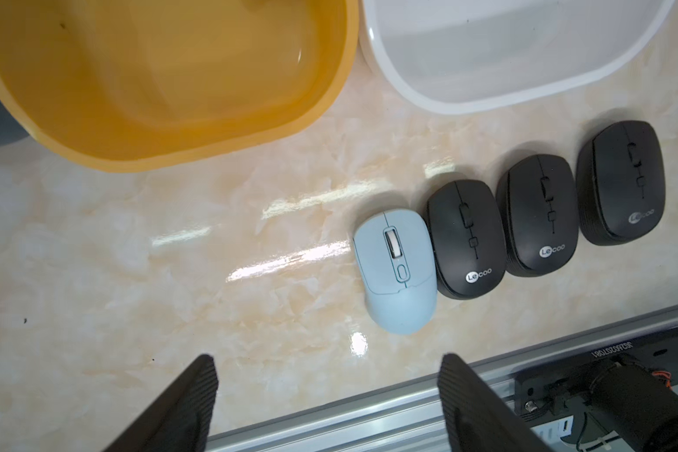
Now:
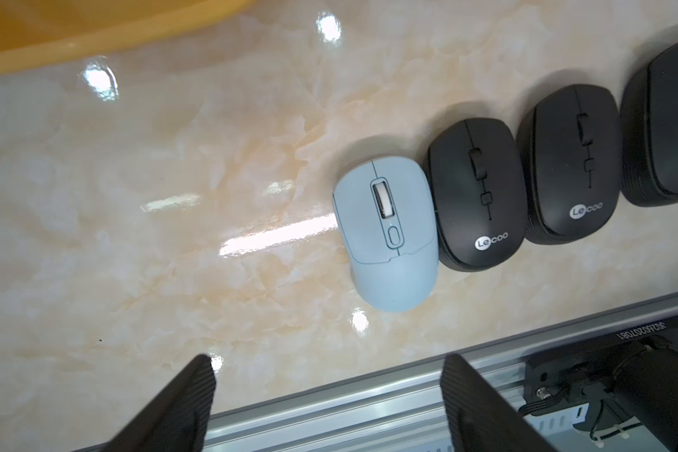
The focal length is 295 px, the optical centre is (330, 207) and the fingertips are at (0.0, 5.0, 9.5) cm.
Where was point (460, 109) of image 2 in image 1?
[451, 171]
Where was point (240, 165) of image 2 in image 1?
[279, 215]
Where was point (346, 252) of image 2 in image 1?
[362, 284]
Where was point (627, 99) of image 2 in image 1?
[580, 164]
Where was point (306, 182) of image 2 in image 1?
[330, 227]
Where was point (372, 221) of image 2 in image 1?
[384, 261]
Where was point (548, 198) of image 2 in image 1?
[522, 241]
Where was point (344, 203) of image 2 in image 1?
[362, 246]
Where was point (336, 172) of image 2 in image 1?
[355, 220]
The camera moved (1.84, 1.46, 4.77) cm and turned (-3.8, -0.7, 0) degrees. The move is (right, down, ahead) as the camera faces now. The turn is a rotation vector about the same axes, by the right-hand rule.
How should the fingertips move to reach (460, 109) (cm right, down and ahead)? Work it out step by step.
In image 1: (451, 171)
Lens distortion: small, but non-square pixels can throw off triangulation
Depth: about 18.1 cm
Right of the camera: about 8.0 cm
Down from the camera: about -5.6 cm
Offset = (right, down, depth) - fingertips = (8.0, -5.6, 18.1) - (0.0, 5.0, 9.5) = (8.0, -10.6, 8.6) cm
Between the fingers? no
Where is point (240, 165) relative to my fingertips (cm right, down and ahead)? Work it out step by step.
In image 1: (279, 215)
Lens distortion: small
Corrected for the turn = (279, 215) rotated by (3.8, 0.7, 0) degrees = (283, 195)
Shift in x = 283 - 240 = 43 px
Pixels from centre = 283 - 330 = -47 px
Depth = (focal length * move right - pixels from centre * move ahead) / shift = (295 * 1.84 - (-47) * 4.77) / 43 = (542.8 - (-224.19)) / 43 = 766.99 / 43 = 17.8 cm
Right of the camera: about -5.4 cm
Down from the camera: about -2.3 cm
Offset = (right, down, depth) - fingertips = (-5.4, -2.3, 17.8) - (0.0, 5.0, 9.5) = (-5.4, -7.3, 8.3) cm
Between the fingers? no
